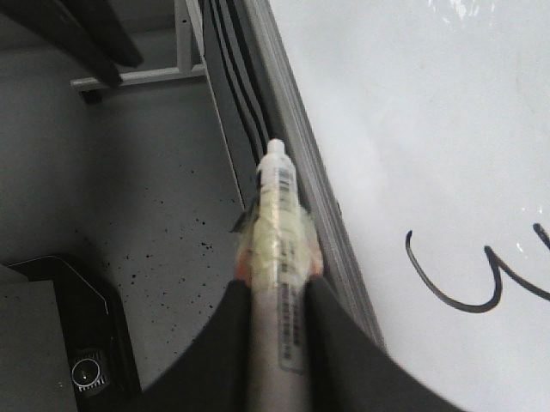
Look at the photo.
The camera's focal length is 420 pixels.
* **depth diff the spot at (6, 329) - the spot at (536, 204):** 43.5 centimetres
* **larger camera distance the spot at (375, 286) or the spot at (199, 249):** the spot at (199, 249)
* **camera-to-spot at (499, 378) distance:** 20.3 centimetres
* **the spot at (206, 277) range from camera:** 103.1 centimetres
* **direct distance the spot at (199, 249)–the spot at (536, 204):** 91.9 centimetres
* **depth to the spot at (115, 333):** 88.0 centimetres
